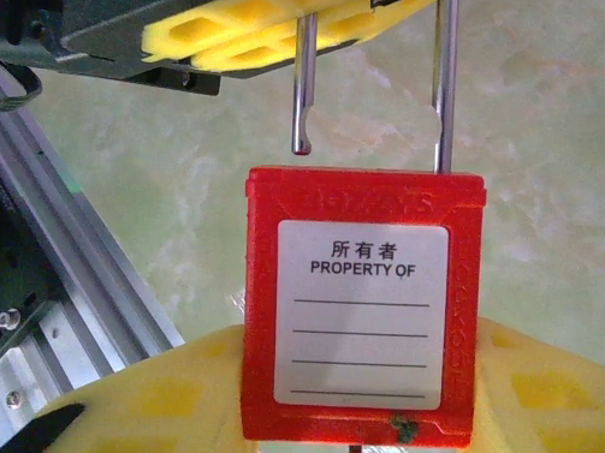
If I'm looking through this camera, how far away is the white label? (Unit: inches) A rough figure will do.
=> About 3 inches.
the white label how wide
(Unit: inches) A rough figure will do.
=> Somewhere near 1 inch.
